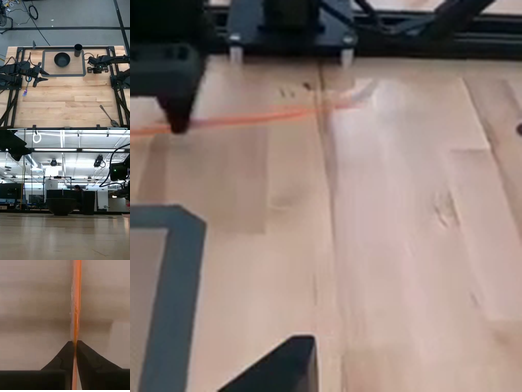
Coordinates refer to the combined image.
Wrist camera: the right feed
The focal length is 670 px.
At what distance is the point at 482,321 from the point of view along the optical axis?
405 mm

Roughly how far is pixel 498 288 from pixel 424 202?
9.8 cm

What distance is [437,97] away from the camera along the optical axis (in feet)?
2.047

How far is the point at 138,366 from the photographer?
1.215 ft

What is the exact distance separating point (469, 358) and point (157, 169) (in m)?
0.277

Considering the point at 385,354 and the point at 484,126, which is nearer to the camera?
the point at 385,354

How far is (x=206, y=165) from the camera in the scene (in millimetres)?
525

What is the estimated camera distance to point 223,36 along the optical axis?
0.668 meters

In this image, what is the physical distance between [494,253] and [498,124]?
176 mm

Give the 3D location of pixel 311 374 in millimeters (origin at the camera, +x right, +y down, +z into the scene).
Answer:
(-2, 26, 97)

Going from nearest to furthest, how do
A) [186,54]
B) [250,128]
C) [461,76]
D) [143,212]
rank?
[186,54]
[143,212]
[250,128]
[461,76]

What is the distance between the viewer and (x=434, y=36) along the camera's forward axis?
684 mm

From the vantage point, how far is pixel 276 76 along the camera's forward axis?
0.640 m

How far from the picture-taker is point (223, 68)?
0.649m

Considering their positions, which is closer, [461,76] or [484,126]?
[484,126]

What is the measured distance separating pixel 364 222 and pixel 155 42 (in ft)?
0.603

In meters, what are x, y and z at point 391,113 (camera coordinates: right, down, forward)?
(0.059, -0.072, 0.596)
